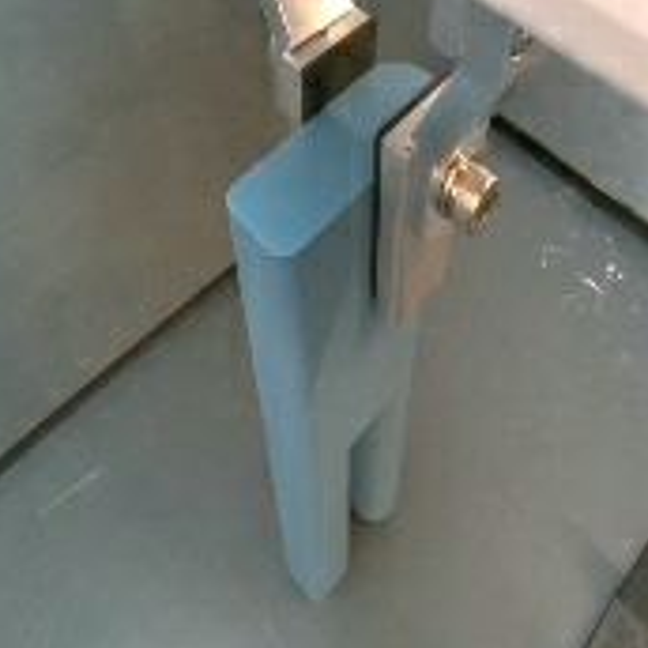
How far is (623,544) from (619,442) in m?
0.037

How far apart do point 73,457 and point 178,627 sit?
0.079 m

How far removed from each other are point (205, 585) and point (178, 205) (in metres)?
0.136

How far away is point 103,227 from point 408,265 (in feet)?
0.579

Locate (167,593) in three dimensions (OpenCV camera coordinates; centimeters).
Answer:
(-6.2, 8.0, 23.0)

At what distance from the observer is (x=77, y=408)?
272mm

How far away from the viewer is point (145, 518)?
0.246 m

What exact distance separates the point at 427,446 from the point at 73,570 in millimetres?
153

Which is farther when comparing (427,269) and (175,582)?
(175,582)

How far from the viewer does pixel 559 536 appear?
23.8 cm

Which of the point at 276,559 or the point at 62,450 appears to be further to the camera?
the point at 62,450

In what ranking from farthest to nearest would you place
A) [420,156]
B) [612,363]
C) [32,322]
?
[612,363] → [32,322] → [420,156]

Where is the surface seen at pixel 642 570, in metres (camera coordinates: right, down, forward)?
(0.120, 0.070, 0.213)

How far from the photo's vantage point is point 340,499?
20.4 cm

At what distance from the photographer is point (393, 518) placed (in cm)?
24.4

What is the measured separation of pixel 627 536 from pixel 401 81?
7.07 inches

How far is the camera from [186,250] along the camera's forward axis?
291mm

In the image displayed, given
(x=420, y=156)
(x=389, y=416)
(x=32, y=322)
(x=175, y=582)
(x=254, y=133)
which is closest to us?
(x=420, y=156)

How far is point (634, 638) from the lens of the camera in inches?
8.30

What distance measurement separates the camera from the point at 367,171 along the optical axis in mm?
136

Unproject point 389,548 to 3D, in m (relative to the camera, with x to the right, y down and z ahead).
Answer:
(0.027, 0.069, 0.238)

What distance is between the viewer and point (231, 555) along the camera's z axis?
238 millimetres

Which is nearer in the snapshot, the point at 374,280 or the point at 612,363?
the point at 374,280
